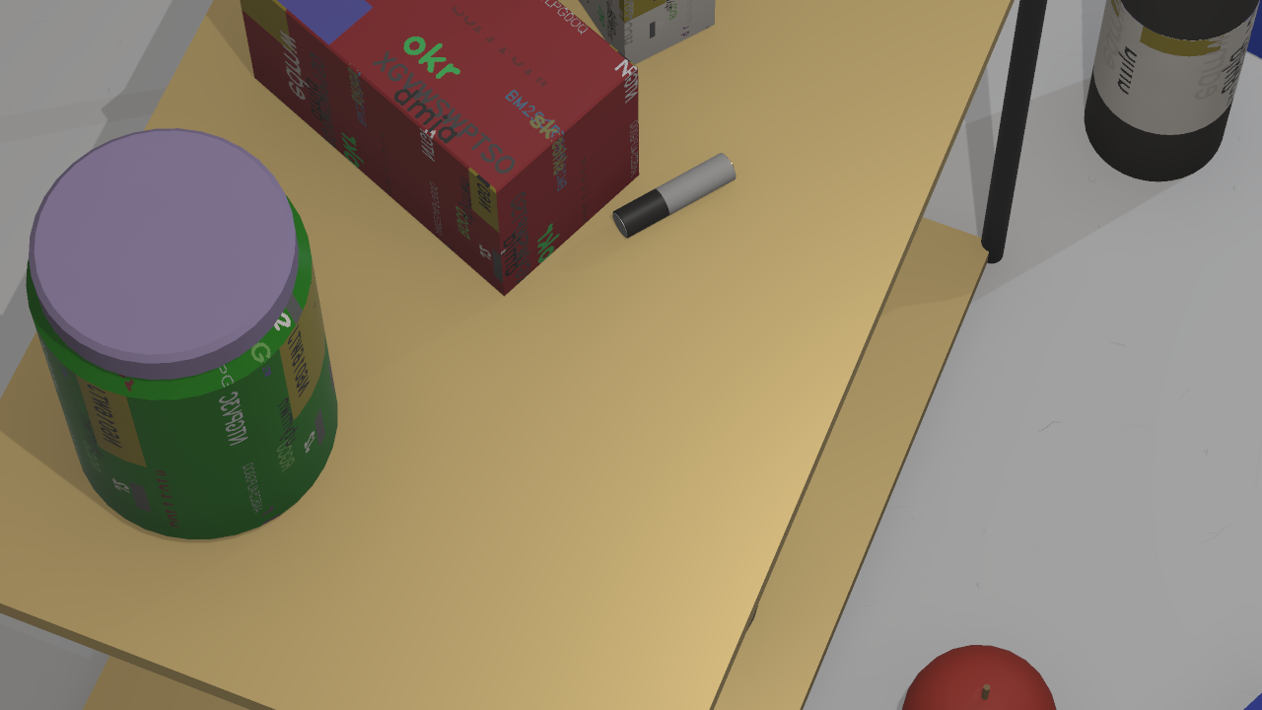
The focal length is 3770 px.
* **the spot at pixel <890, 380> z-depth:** 1.55 m
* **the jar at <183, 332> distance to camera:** 1.13 m
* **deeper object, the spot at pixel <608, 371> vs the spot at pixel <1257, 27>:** The spot at pixel <1257, 27>
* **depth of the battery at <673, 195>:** 1.29 m
